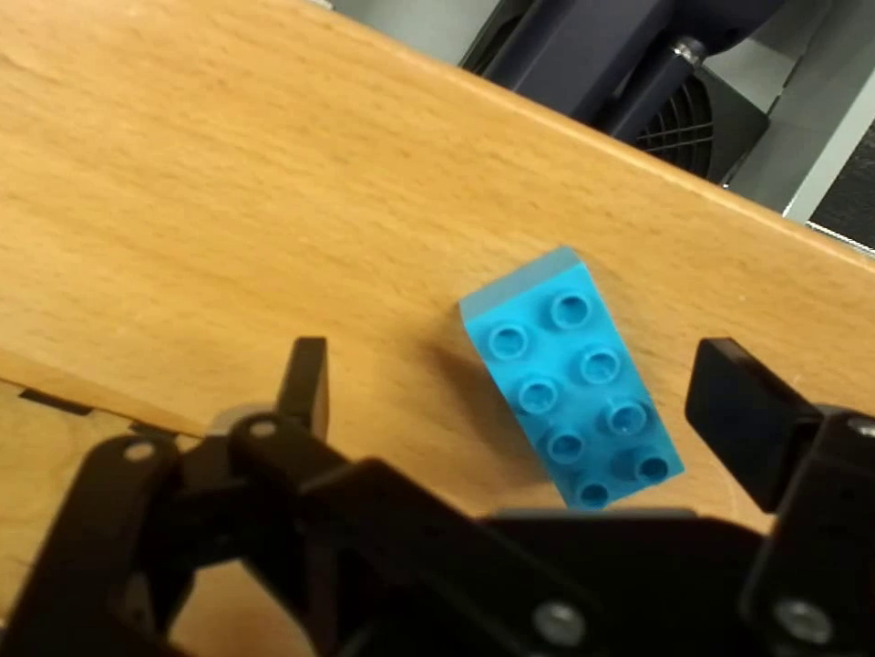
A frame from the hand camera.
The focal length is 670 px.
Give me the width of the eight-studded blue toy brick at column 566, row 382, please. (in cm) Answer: Close to 3.1 cm.
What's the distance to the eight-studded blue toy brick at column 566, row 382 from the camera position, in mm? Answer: It's 163 mm away.
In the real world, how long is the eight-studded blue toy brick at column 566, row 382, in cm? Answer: Approximately 6.5 cm.
